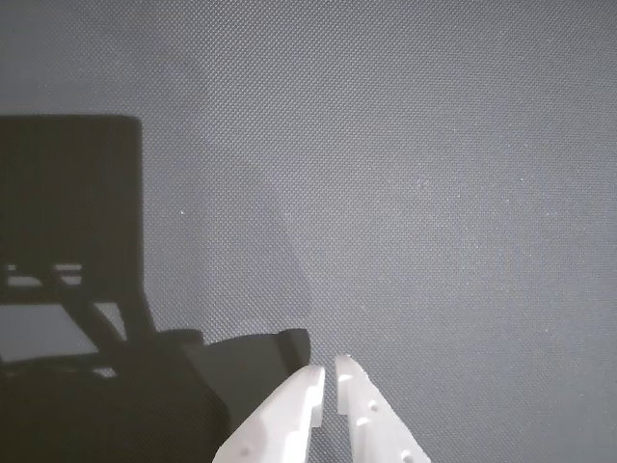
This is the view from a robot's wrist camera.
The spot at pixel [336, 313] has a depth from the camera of 13.0 centimetres.
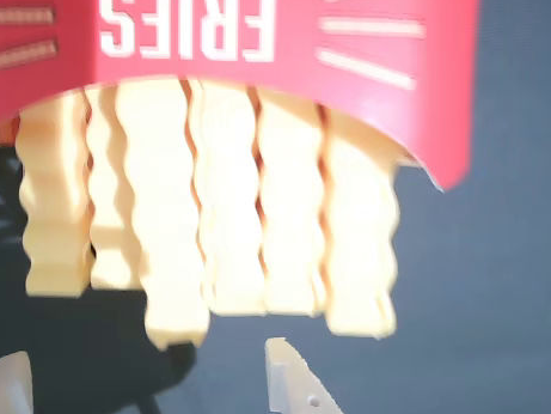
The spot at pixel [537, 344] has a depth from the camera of 15.6 centimetres.
